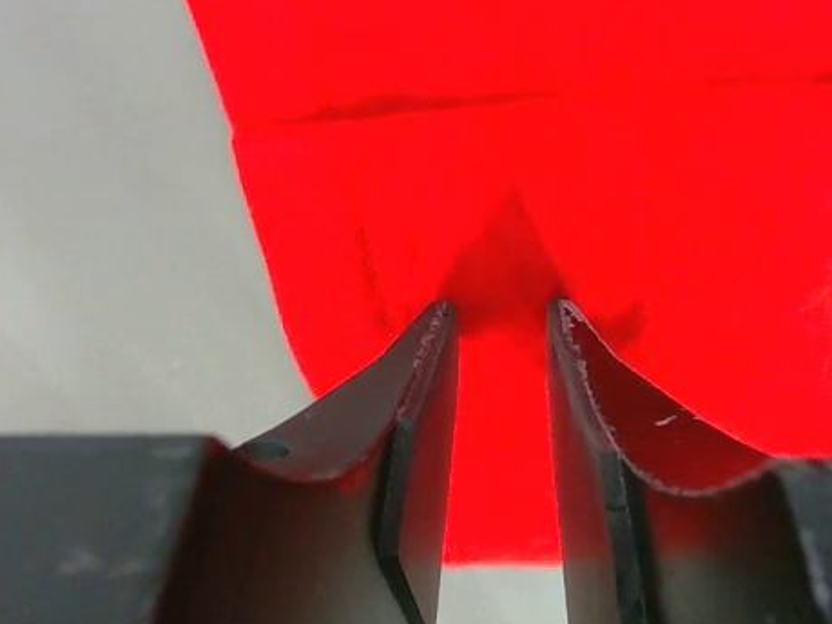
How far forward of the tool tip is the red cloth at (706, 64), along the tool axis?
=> 2.0 cm
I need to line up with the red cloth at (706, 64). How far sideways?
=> Right 3.5 cm
